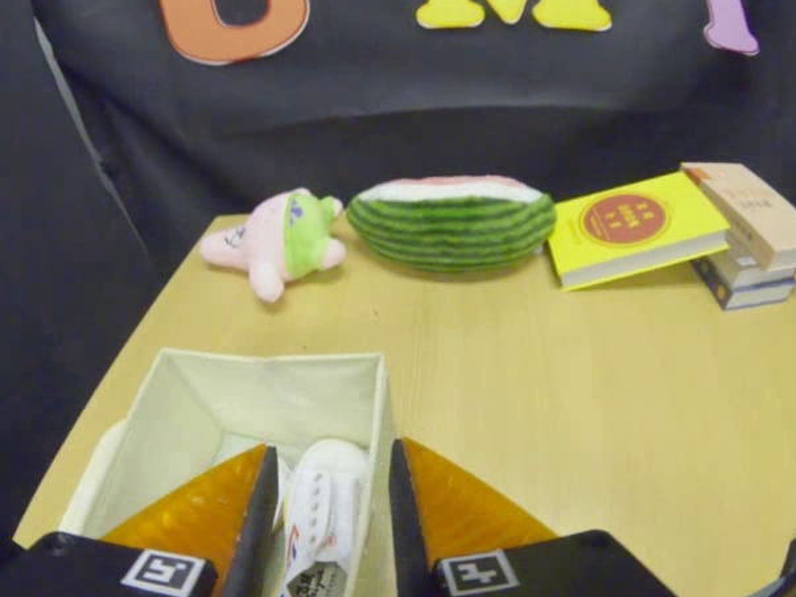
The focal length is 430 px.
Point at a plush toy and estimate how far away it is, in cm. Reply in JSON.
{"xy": [279, 243], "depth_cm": 61.4}
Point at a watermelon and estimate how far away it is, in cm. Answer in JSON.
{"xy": [449, 223], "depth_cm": 54.2}
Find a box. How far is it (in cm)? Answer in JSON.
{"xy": [219, 406], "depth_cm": 37.9}
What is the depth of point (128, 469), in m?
0.276
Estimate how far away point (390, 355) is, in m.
0.497
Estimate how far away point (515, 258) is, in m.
0.555
